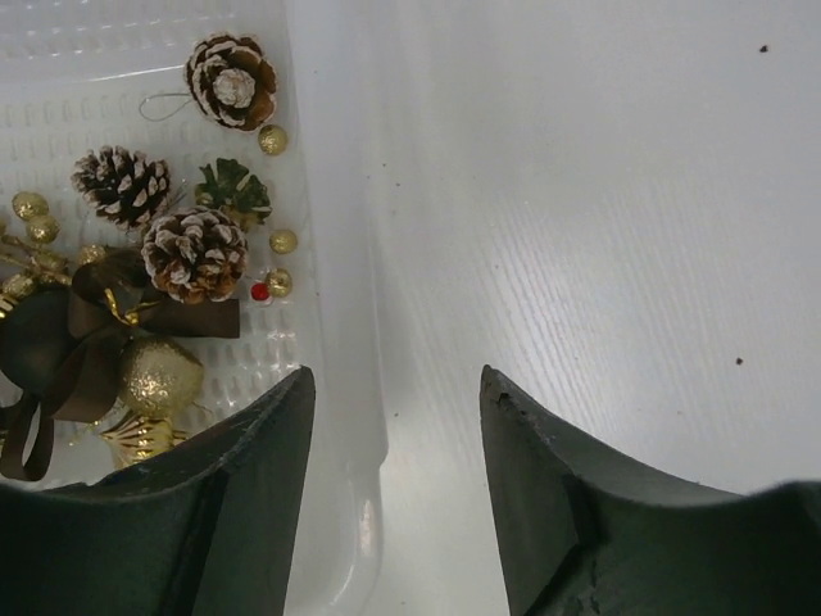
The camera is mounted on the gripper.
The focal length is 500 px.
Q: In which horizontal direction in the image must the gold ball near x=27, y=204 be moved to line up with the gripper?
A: right
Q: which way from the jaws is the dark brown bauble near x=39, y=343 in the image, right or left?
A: left
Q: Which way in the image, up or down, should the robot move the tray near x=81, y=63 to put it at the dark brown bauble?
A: down
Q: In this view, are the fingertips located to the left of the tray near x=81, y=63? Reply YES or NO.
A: NO
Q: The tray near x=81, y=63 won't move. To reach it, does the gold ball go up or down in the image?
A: up
